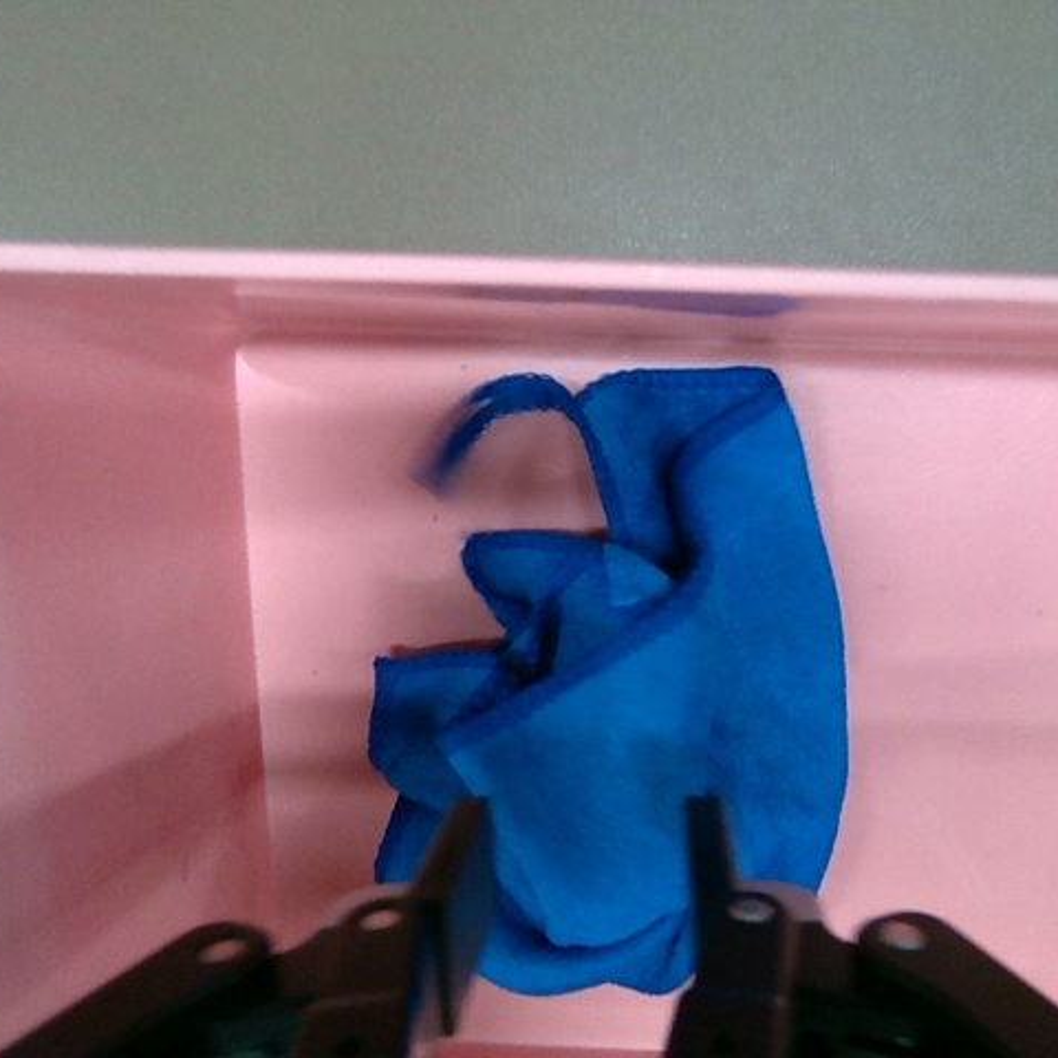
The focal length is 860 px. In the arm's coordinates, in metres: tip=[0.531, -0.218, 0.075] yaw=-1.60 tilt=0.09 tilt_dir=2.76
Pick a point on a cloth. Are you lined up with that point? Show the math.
Cloth: at (664, 671)
Going straight down, the gripper lands at: (600, 748)
Error right in the picture ≈ 0.015 m
Error up in the picture ≈ 0.018 m
Picture right, in the arm's axes = (cos(yaw), sin(yaw)) = (cos(-1.60), sin(-1.60)) = (-0.029, -1.000)
Picture up, in the arm's axes = (-sin(yaw), cos(yaw)) = (1.000, -0.029)
Move = error right × picture right + error up × picture up = 0.015 × (-0.029, -1.000) + 0.018 × (1.000, -0.029) = (0.018, -0.016) m
Goal = tip + move = (0.531, -0.218) + (0.018, -0.016) = (0.549, -0.234) m
Distance to move = √(0.018² + (-0.016)²) = 0.024 m
Lined up (within 0.02 m)? 0.024 ≥ 0.02, so no
